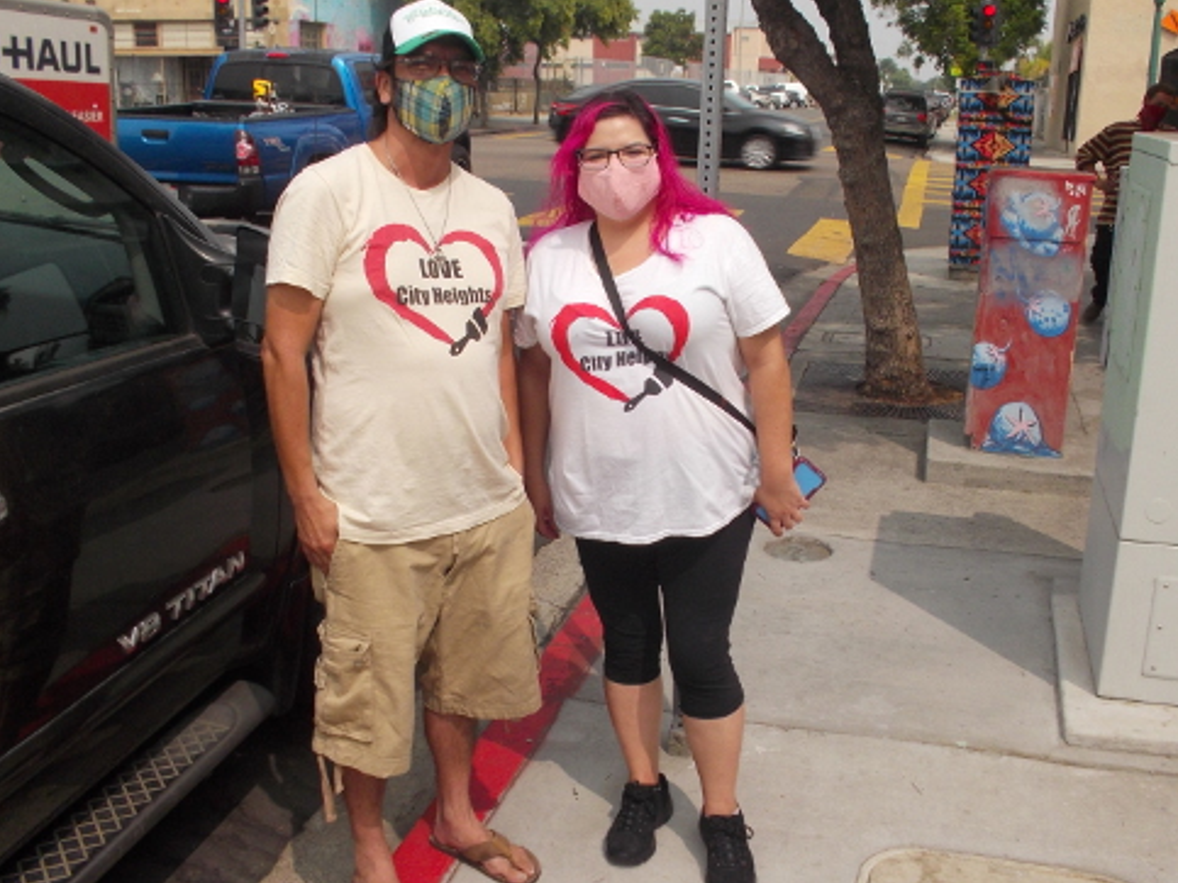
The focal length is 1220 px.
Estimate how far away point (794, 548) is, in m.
4.58
